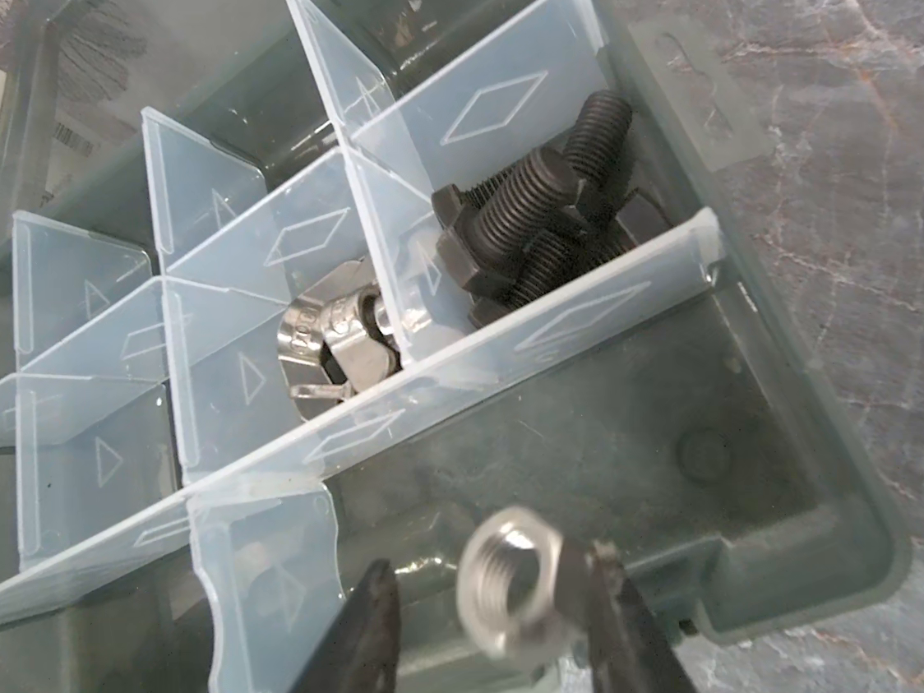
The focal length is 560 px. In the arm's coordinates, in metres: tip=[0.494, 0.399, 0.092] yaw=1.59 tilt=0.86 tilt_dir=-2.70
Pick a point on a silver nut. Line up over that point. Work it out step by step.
Silver nut: at (512, 591)
Spot straight below the gripper: (533, 568)
Error right in the picture ≈ -0.005 m
Error up in the picture ≈ -0.005 m
Picture right, in the arm's axes = (cos(yaw), sin(yaw)) = (cos(1.59), sin(1.59)) = (-0.019, 1.000)
Picture up, in the arm's axes = (-sin(yaw), cos(yaw)) = (-1.000, -0.019)
Move = error right × picture right + error up × picture up = -0.005 × (-0.019, 1.000) + (-0.005) × (-1.000, -0.019) = (0.005, -0.005) m
Target = tip + move = (0.494, 0.399) + (0.005, -0.005) = (0.499, 0.394) m
Distance to move = √(0.005² + (-0.005)²) = 0.007 m
Already lined up (within 0.02 m)? 0.007 < 0.02, so yes
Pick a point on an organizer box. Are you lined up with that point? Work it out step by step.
Organizer box: at (662, 451)
Spot straight below the gripper: (533, 568)
Error right in the picture ≈ 0.021 m
Error up in the picture ≈ 0.022 m
Picture right, in the arm's axes = (cos(yaw), sin(yaw)) = (cos(1.59), sin(1.59)) = (-0.019, 1.000)
Picture up, in the arm's axes = (-sin(yaw), cos(yaw)) = (-1.000, -0.019)
Move = error right × picture right + error up × picture up = 0.021 × (-0.019, 1.000) + 0.022 × (-1.000, -0.019) = (-0.022, 0.021) m
Target = tip + move = (0.494, 0.399) + (-0.022, 0.021) = (0.472, 0.420) m
Distance to move = √((-0.022)² + 0.021²) = 0.030 m
Lined up (within 0.02 m)? 0.030 ≥ 0.02, so no
